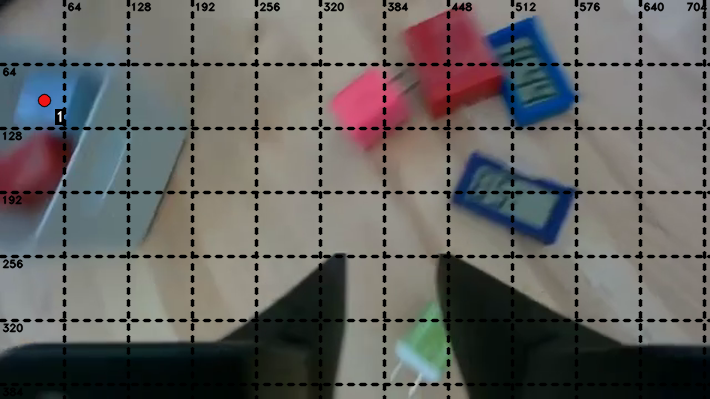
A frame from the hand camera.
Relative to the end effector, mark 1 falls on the left.
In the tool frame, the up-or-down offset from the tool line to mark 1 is 3.5 cm up.
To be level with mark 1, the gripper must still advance 20.3 cm.
